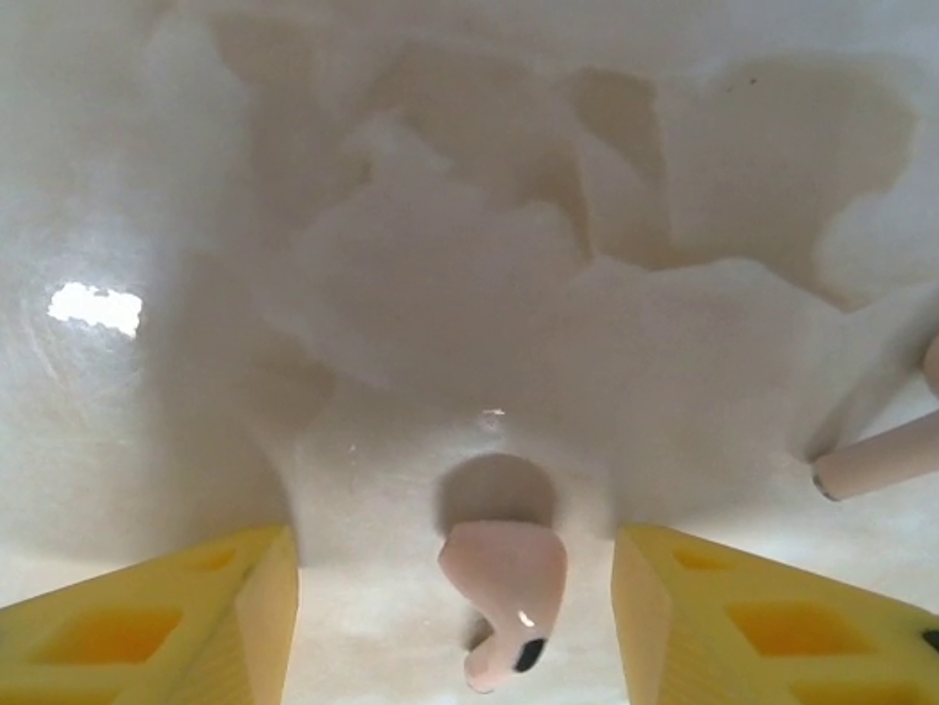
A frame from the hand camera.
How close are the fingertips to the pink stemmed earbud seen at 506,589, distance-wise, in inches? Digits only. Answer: 0.3
